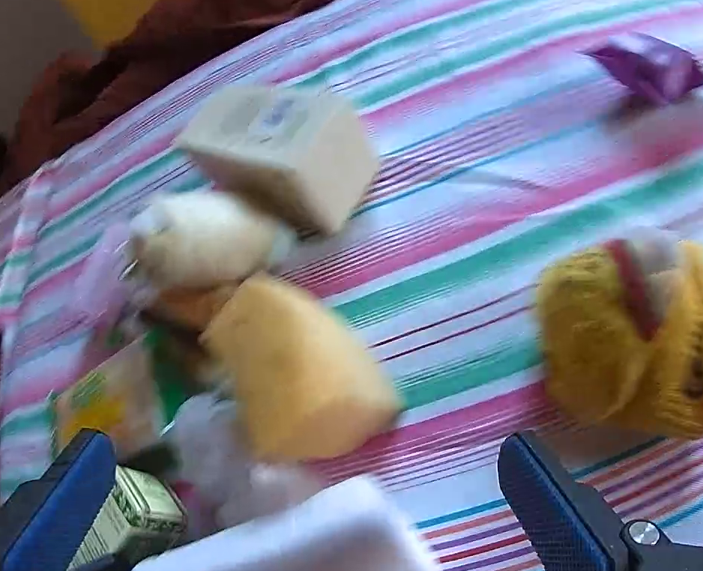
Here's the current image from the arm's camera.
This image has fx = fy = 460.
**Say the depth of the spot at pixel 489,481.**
153mm

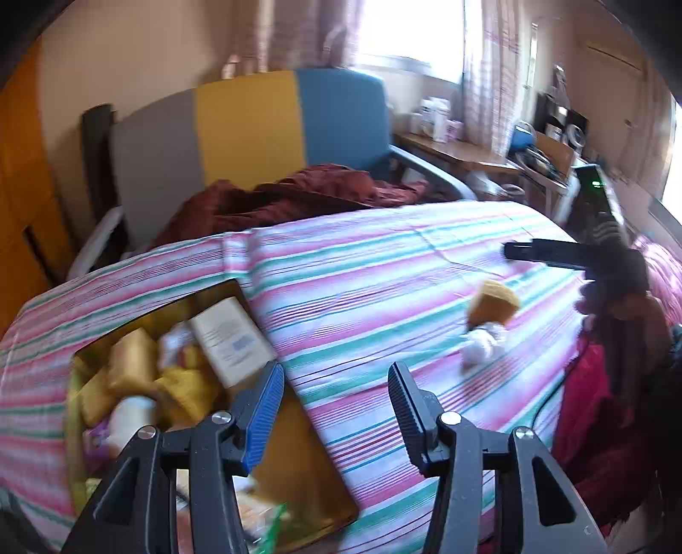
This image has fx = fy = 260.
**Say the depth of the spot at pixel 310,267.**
394mm

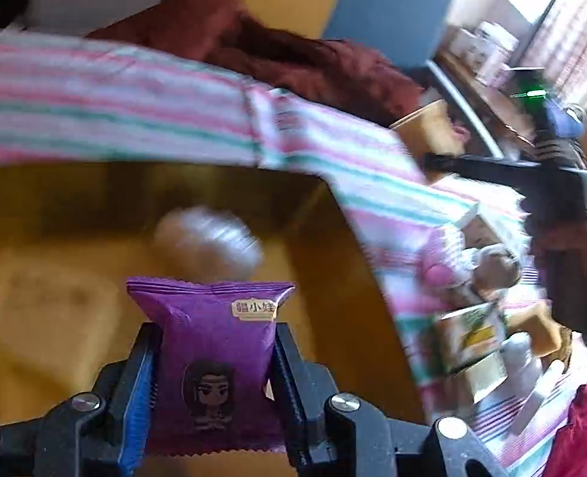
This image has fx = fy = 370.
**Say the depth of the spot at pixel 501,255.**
360mm

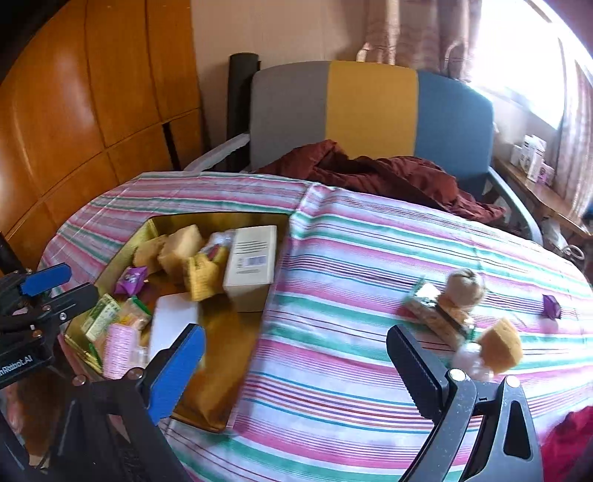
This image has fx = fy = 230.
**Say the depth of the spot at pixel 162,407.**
61mm

